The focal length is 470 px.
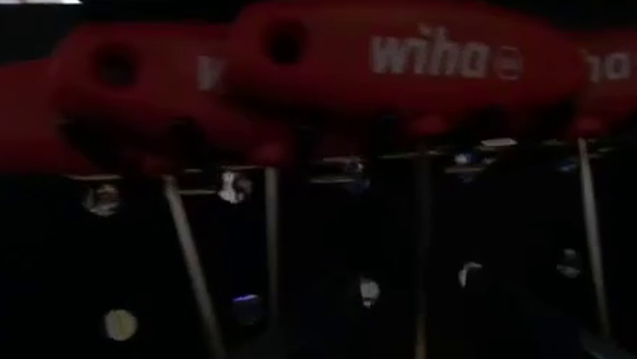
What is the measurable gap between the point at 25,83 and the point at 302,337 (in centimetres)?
6.8

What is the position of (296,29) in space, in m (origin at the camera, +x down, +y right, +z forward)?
(-0.025, -0.003, 0.082)

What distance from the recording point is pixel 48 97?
89 mm

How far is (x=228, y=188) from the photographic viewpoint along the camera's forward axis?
12.3cm

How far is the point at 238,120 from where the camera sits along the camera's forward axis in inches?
3.50

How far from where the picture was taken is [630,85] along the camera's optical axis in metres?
0.10

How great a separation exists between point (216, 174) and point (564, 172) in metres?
0.10

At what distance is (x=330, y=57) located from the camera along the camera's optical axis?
0.08 metres

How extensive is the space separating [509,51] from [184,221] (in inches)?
3.36

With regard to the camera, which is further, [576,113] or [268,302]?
[268,302]

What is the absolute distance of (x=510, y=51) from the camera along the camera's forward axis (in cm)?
8.6

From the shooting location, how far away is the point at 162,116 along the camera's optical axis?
87 mm

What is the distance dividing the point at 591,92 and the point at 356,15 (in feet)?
0.18

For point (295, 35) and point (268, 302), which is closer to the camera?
point (295, 35)

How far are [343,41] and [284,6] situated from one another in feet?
0.04

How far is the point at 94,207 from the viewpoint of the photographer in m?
0.12

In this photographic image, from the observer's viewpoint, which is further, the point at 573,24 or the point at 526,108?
the point at 573,24

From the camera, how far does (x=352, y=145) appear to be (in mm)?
99

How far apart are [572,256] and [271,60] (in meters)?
0.11

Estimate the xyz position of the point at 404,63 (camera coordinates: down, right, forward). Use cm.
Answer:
(-2.0, 1.5, 8.3)

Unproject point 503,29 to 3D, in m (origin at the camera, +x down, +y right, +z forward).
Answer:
(-0.028, 0.034, 0.085)
